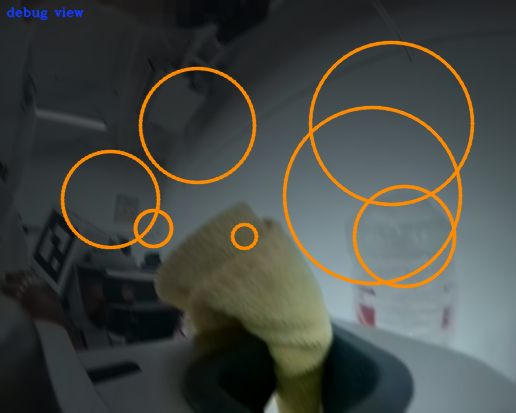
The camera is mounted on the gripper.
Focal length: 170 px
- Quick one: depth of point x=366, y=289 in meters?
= 0.302
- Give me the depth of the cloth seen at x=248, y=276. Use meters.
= 0.068
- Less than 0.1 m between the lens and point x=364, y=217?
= No
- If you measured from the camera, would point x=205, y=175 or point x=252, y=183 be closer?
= point x=252, y=183
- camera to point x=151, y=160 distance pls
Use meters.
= 3.817
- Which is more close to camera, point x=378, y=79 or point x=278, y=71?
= point x=378, y=79
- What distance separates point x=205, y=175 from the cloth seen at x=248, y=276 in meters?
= 1.890
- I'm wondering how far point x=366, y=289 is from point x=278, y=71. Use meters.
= 1.471
